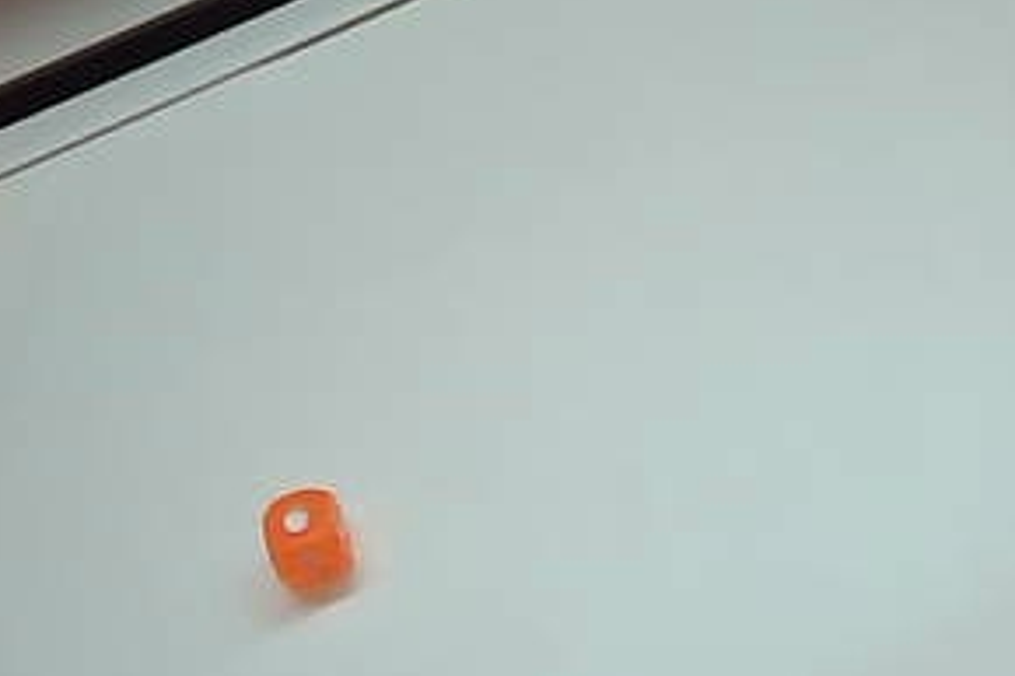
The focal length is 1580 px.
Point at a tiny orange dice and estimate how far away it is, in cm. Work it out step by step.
Position in the image: (309, 544)
Endpoints: (292, 492), (327, 598)
Apparent span = √((327 − 292)² + (598 − 492)²) = 112 px
Real span ≈ 1.9 cm
Distance = focal length × real span ÷ apparent span = 1580 × 1.9 ÷ 112 = 26.8 cm
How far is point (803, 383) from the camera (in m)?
0.265
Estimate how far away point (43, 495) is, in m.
0.281
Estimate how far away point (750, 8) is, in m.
0.321
